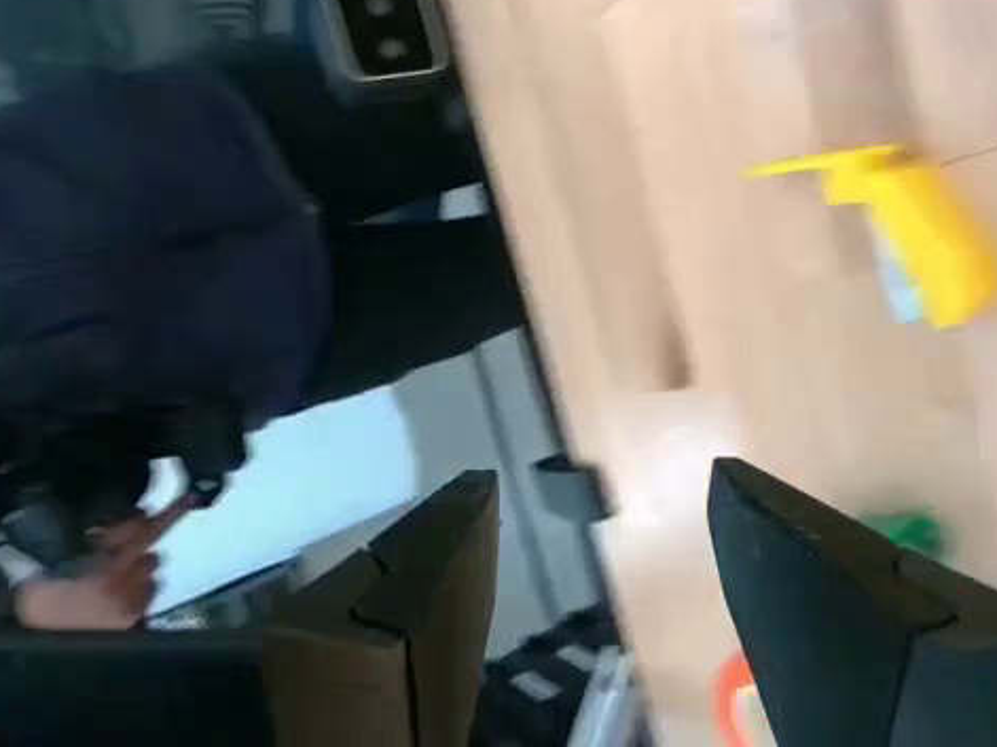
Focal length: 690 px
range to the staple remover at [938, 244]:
15.1 centimeters
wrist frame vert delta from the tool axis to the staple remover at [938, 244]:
up by 2.9 centimeters
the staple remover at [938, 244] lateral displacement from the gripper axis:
right by 7.9 centimeters
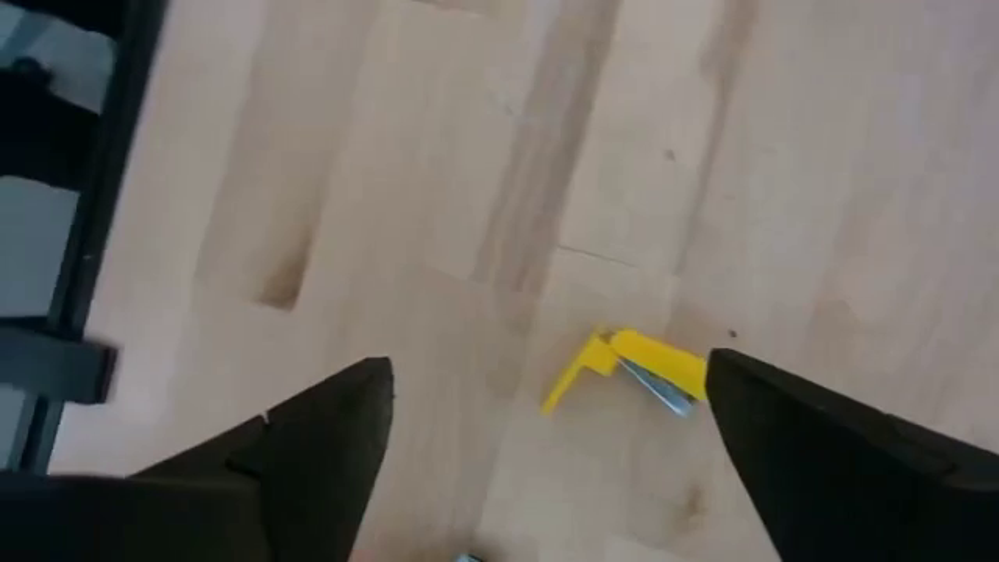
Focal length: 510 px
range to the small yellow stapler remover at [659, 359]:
17.3 centimeters
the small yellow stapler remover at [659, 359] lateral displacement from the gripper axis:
right by 4.4 centimeters
